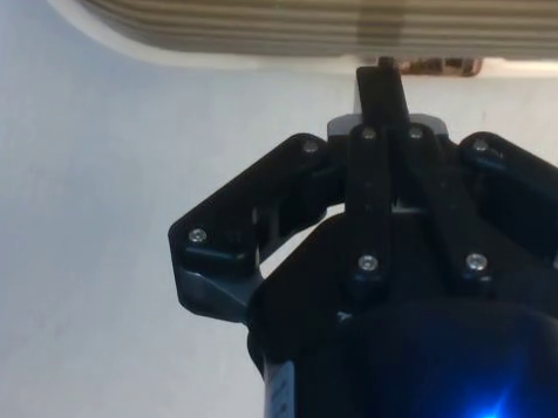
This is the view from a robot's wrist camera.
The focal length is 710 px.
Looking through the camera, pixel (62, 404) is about 57.5 cm away.
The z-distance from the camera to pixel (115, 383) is 56.5 cm.
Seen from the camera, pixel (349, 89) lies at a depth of 45.8 cm.
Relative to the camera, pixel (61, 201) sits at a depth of 49.8 cm.
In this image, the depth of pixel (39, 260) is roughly 51.9 cm.
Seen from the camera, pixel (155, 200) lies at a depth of 49.6 cm.
